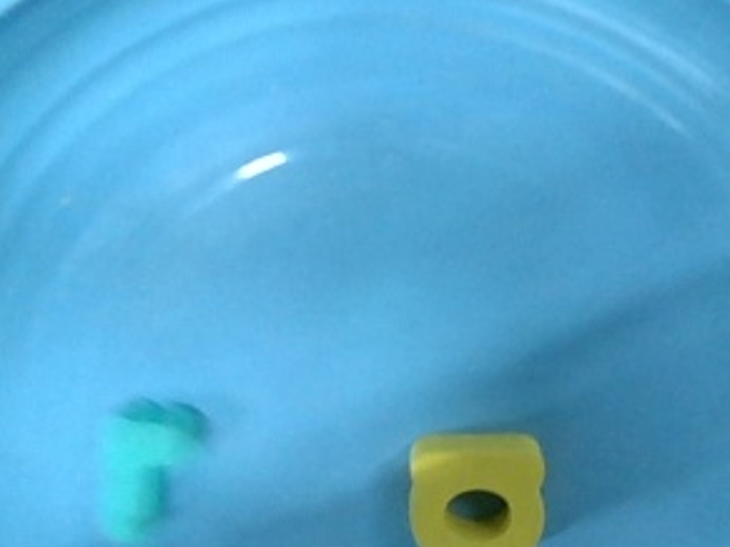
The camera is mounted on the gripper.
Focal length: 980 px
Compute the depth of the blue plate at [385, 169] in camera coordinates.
6.6 in.
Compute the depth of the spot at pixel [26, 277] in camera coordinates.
6.9 in.
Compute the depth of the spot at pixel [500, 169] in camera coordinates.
6.6 in.
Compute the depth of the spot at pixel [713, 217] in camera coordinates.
6.4 in.
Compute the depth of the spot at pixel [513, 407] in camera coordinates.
7.0 in.
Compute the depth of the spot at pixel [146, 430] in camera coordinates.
7.2 in.
